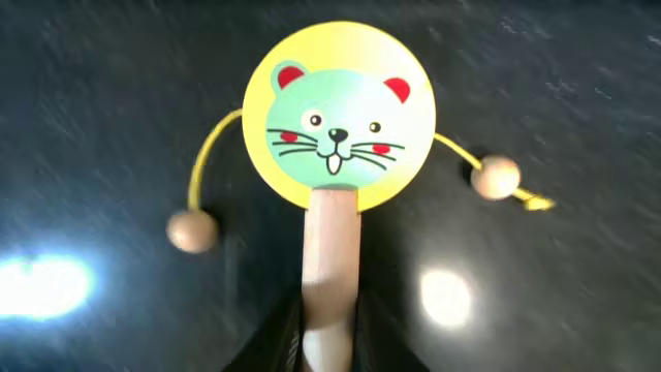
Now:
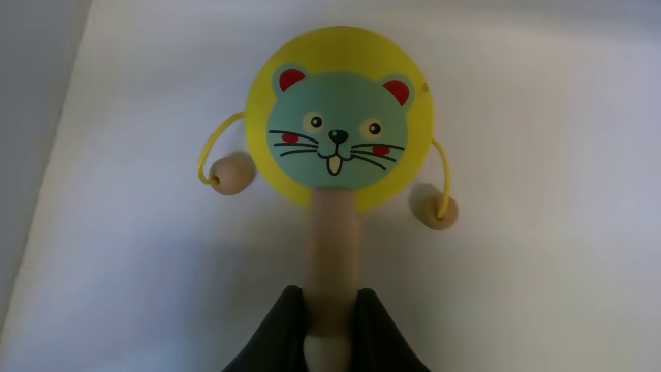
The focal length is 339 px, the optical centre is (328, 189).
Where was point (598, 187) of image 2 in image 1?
out of view
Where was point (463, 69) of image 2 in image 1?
out of view
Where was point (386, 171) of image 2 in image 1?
moved
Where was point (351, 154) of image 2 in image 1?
moved
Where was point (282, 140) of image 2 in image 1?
moved
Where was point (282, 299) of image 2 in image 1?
on the gripper
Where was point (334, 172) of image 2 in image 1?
moved
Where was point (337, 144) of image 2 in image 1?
moved
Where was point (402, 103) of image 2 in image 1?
moved
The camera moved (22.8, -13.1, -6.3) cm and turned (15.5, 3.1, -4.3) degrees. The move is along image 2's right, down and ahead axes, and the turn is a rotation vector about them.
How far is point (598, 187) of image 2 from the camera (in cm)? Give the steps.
In image 1: out of view, so can't triangulate
Estimated depth ≈ 11.7 cm
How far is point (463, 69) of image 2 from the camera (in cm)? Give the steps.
In image 1: out of view, so can't triangulate
Estimated depth ≈ 12.2 cm
